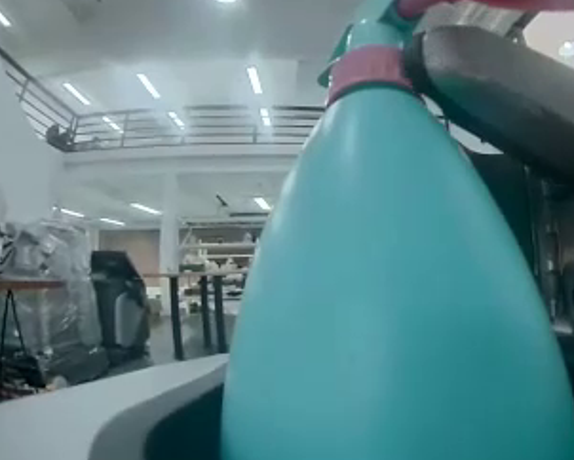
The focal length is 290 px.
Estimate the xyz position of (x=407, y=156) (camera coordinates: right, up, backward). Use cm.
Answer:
(2.6, 1.7, -5.8)

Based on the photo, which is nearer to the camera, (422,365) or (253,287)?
(422,365)

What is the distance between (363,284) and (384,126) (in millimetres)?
39

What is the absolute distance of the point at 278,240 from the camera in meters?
0.067

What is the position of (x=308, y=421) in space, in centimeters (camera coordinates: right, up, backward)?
(0.2, -3.3, -4.7)

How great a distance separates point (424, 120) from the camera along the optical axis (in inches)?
2.55

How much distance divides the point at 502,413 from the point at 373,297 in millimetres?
31

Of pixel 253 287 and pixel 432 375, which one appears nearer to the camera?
pixel 432 375

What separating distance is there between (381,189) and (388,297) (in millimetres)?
23

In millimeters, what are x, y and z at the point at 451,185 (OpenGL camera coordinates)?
(34, 10, -54)

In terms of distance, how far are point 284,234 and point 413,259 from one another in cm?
2.9

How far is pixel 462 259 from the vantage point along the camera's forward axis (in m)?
0.046

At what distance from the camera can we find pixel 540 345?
1.48 inches

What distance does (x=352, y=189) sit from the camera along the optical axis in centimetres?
5.9

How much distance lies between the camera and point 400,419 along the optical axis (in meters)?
0.040

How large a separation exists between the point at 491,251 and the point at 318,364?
39 mm

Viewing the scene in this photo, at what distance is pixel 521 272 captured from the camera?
1.72 inches

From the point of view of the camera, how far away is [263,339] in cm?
5.9

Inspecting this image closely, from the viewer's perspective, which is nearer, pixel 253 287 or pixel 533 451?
pixel 533 451

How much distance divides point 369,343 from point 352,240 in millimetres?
19

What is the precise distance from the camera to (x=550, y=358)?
0.036m
